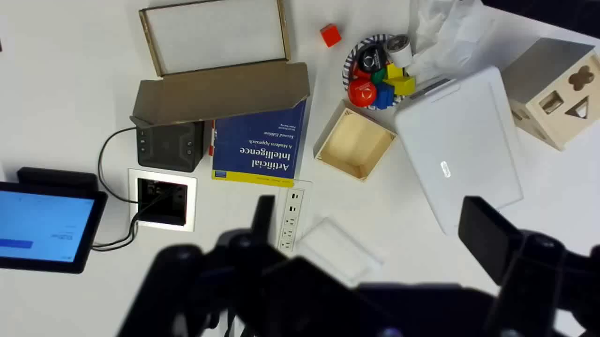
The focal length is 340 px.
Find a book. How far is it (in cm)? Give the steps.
Position in the image: (256, 140)
Opposite edges: (214, 131), (299, 140)
Span in the image = √((299 − 214)² + (140 − 131)²) = 85 px
Real span ≈ 18.1 cm
Distance from the camera = focal length × real span ÷ span in the image = 340 × 18.1 ÷ 85 = 72.4 cm
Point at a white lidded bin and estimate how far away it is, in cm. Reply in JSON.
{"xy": [459, 144], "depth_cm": 68.3}
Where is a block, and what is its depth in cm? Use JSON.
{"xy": [331, 35], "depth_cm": 64.5}
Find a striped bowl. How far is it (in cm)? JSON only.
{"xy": [346, 75], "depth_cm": 69.9}
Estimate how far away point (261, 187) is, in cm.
84.1
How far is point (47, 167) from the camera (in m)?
0.799
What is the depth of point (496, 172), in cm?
71.3
